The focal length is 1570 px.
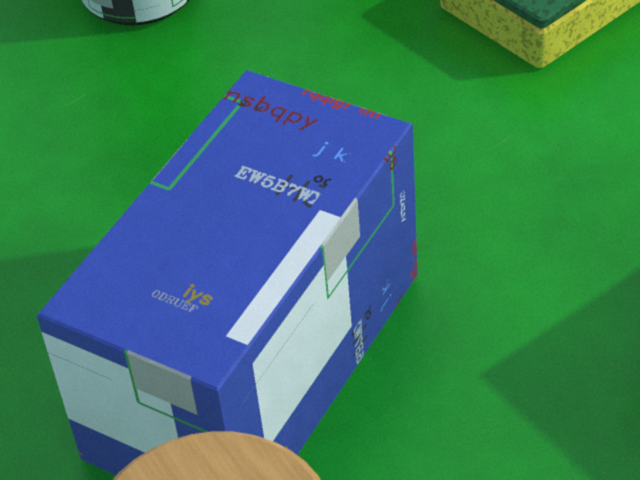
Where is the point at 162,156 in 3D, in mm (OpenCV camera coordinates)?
(-64, -34, 639)

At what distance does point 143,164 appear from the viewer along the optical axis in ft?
2.089

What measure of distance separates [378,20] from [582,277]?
0.170m

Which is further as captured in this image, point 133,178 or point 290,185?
point 133,178

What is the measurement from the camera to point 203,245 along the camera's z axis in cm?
49.7

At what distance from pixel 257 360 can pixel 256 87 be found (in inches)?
4.46

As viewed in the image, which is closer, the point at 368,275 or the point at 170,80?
the point at 368,275

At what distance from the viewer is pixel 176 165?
1.713 feet

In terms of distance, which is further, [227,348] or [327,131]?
[327,131]

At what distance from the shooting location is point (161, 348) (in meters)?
0.469

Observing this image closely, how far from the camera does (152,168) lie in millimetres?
635

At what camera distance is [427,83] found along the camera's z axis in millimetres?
659

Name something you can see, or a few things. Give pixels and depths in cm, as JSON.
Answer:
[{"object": "box", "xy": [239, 277], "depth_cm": 48.6}]

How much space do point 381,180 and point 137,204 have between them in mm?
81

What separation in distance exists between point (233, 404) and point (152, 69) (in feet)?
0.799

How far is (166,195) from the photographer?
51.3 cm

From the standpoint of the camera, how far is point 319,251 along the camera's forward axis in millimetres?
492

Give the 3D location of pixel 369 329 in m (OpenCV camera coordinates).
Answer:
(0.018, 0.032, 0.558)
